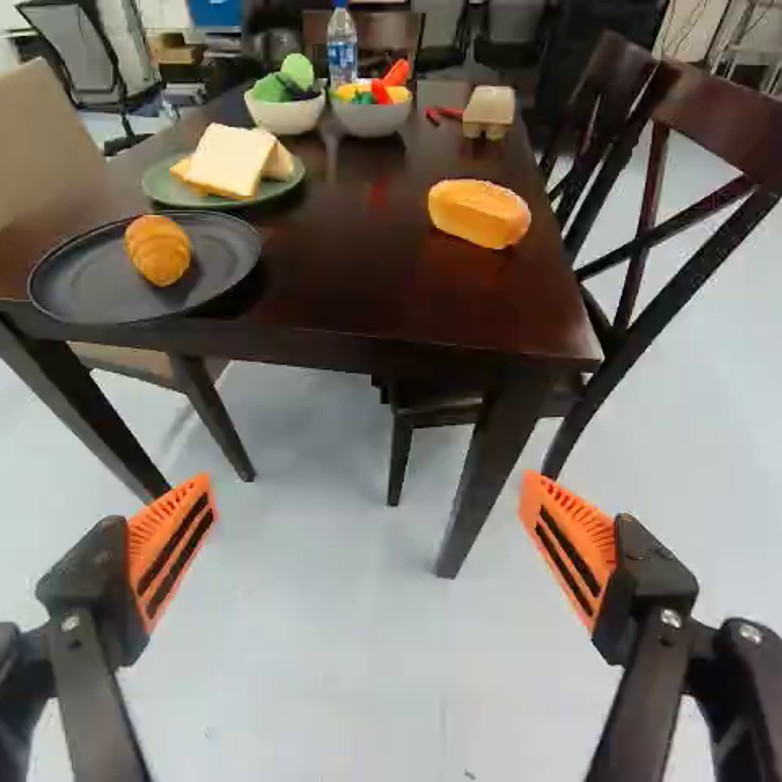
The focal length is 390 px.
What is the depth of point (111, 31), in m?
3.411
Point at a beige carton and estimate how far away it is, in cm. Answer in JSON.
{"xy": [487, 113], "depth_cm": 75.2}
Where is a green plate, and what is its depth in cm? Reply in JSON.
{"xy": [233, 201], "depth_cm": 57.4}
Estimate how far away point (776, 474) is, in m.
1.065
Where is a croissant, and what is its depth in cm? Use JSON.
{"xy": [158, 248], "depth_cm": 42.4}
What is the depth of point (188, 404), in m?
1.258
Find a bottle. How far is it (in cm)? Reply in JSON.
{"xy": [342, 46], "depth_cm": 76.5}
